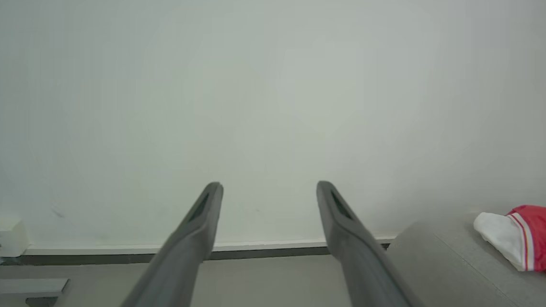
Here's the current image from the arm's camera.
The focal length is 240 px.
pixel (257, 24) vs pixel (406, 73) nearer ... pixel (257, 24)
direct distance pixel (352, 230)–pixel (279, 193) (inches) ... 25.0
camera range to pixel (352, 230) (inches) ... 3.0
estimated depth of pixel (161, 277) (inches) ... 2.4
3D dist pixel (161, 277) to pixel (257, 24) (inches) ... 22.1
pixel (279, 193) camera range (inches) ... 27.7
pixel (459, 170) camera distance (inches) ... 32.8
